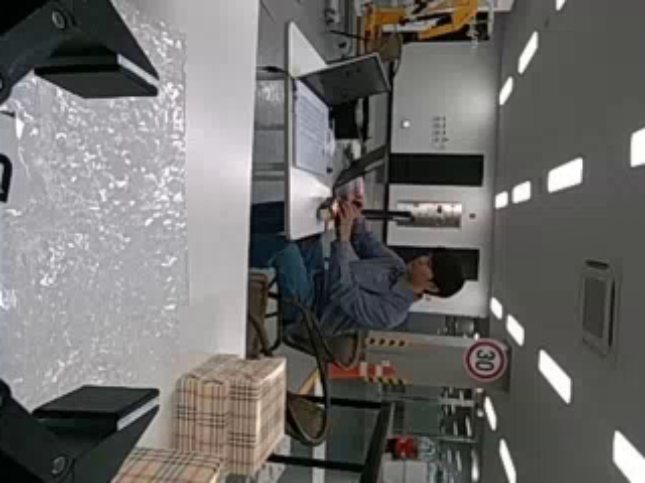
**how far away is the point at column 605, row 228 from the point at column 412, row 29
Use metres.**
4.00

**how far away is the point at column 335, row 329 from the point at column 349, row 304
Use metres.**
0.22

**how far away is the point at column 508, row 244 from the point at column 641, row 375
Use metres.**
4.31

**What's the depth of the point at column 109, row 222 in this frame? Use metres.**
0.38

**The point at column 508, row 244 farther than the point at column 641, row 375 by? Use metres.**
4.13

